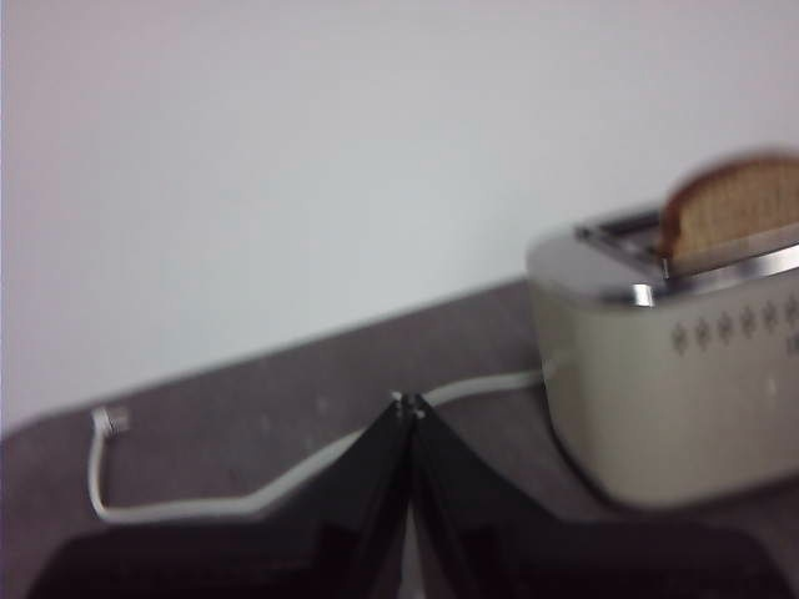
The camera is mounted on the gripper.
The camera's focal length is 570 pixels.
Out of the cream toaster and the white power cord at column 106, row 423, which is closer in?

cream toaster

